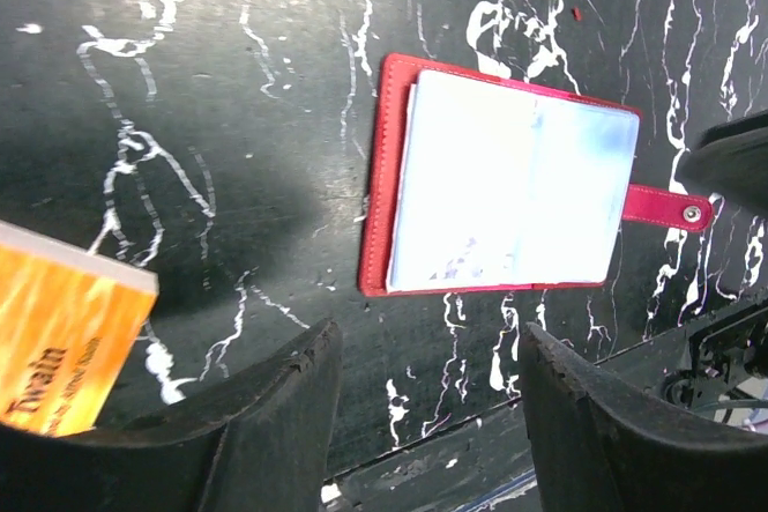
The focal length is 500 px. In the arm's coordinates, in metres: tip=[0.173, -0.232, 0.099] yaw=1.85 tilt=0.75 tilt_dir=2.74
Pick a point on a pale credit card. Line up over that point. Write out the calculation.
Pale credit card: pixel (464, 201)
Where the gripper would land: (332, 258)
Error right in the picture ~ 0.059 m
Error up in the picture ~ 0.022 m
Picture right, in the arm's axes = (cos(yaw), sin(yaw)) = (cos(1.85), sin(1.85)) = (-0.276, 0.961)
Picture up, in the arm's axes = (-sin(yaw), cos(yaw)) = (-0.961, -0.276)
Move = error right * picture right + error up * picture up = 0.059 * (-0.276, 0.961) + 0.022 * (-0.961, -0.276) = (-0.037, 0.051) m
New position = tip + move = (0.173, -0.232) + (-0.037, 0.051) = (0.136, -0.181) m
Distance to move = sqrt((-0.037)**2 + 0.051**2) = 0.063 m
Already lined up (within 0.02 m)? 0.063 >= 0.02, so no
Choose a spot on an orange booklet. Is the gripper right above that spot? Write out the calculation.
Orange booklet: pixel (36, 321)
Where the gripper would land: (332, 258)
Error right in the picture ~ -0.103 m
Error up in the picture ~ 0.000 m
Picture right, in the arm's axes = (cos(yaw), sin(yaw)) = (cos(1.85), sin(1.85)) = (-0.276, 0.961)
Picture up, in the arm's axes = (-sin(yaw), cos(yaw)) = (-0.961, -0.276)
Move = error right * picture right + error up * picture up = -0.103 * (-0.276, 0.961) + 0.000 * (-0.961, -0.276) = (0.028, -0.099) m
New position = tip + move = (0.173, -0.232) + (0.028, -0.099) = (0.201, -0.331) m
Distance to move = sqrt(0.028**2 + (-0.099)**2) = 0.103 m
Lined up (within 0.02 m)? 0.103 >= 0.02, so no
